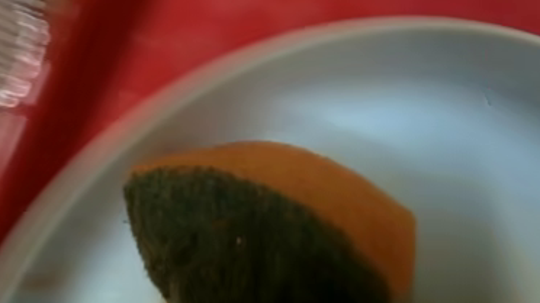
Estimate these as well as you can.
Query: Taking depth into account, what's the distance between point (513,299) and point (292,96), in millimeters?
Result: approximately 73 mm
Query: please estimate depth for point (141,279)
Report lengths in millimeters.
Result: approximately 98 mm
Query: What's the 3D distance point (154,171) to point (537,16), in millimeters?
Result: approximately 103 mm
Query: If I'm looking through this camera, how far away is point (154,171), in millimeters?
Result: approximately 99 mm
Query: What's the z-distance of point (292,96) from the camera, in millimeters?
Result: approximately 108 mm
